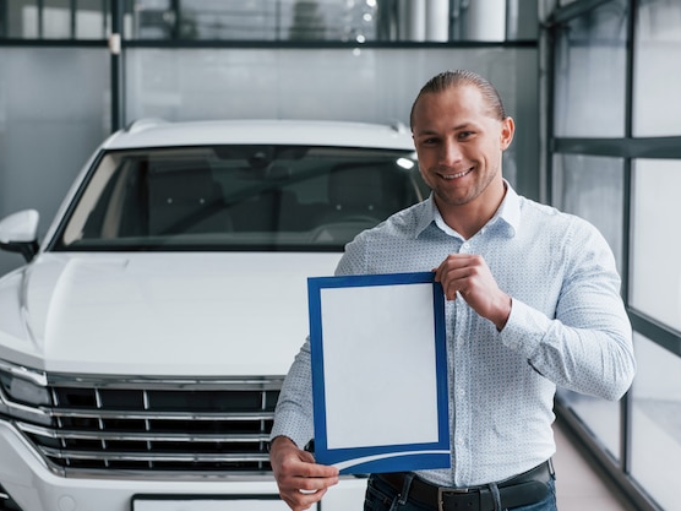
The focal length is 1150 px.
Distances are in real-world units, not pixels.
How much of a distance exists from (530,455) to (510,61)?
17.9 ft

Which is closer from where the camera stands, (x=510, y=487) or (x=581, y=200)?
(x=510, y=487)

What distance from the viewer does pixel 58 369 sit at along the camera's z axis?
124 inches

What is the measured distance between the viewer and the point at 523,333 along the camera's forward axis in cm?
163

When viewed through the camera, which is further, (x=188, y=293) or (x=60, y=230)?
(x=60, y=230)

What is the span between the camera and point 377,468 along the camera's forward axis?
1.80m

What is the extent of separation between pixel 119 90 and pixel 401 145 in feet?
10.1

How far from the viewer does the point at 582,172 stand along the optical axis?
19.4 feet

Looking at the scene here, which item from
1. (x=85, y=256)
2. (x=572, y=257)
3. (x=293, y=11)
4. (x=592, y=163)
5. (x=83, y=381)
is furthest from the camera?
(x=293, y=11)

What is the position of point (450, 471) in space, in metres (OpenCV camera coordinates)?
(0.17, 0.34, 1.84)

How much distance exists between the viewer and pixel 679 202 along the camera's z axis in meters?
4.13

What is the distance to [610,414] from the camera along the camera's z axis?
5.26 meters

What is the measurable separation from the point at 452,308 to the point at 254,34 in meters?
5.48

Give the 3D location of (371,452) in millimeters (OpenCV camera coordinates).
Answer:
(49, 307, 1793)

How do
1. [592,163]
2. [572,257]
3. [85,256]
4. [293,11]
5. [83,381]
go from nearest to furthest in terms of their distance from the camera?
[572,257]
[83,381]
[85,256]
[592,163]
[293,11]

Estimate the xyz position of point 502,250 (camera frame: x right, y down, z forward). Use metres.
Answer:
(0.26, -0.01, 1.83)

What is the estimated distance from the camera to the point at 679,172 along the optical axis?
4.09 meters

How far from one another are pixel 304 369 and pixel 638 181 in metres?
3.02

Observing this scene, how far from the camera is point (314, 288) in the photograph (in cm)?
176

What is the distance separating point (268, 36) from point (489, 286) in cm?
568

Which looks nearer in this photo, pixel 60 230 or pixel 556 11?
pixel 60 230

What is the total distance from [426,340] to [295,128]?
9.79ft

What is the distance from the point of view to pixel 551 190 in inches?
264
